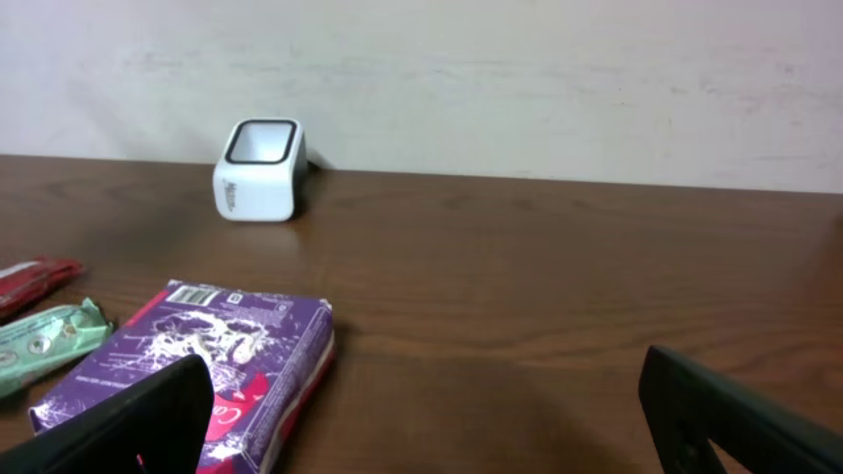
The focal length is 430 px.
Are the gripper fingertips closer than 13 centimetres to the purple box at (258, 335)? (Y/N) N
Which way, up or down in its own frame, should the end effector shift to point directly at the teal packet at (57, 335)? For pointing at the teal packet at (57, 335), the required vertical shift in the gripper's frame is down.
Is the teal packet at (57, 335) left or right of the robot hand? Aligning the TCP with the teal packet at (57, 335) requires a shift to the left.
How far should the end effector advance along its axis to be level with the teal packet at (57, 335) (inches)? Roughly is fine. The approach depth from the fingertips to the teal packet at (57, 335) is about 6 inches.
